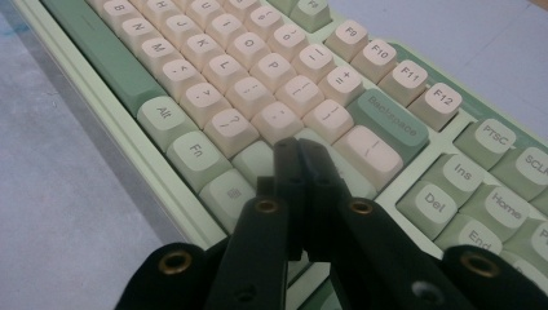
true distance the spot at x=337, y=151 to the spot at x=118, y=165 - 10.2 cm
the spot at x=118, y=165 observed depth - 13.3 cm
the spot at x=411, y=145 z-depth - 11.9 cm
range to the spot at x=494, y=25 - 24.7 cm
